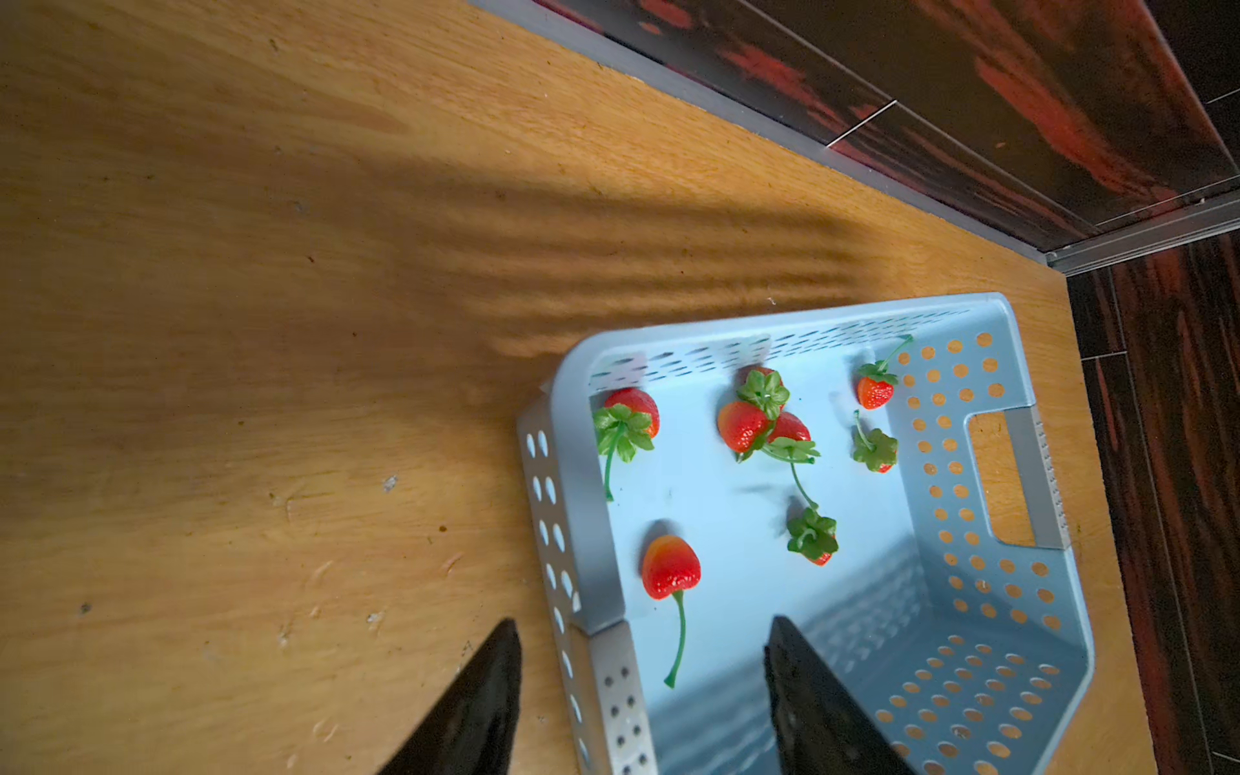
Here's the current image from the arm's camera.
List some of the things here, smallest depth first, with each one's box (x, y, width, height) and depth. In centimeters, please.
- red strawberry: [641, 535, 60, 153]; 19.5 cm
- red strawberry: [603, 388, 57, 51]; 19.7 cm
- red strawberry: [718, 401, 51, 53]; 23.2 cm
- red strawberry: [770, 411, 41, 30]; 24.2 cm
- light blue plastic basket: [519, 294, 575, 481]; 27.3 cm
- red strawberry: [852, 411, 47, 62]; 29.5 cm
- red strawberry: [857, 335, 56, 75]; 30.0 cm

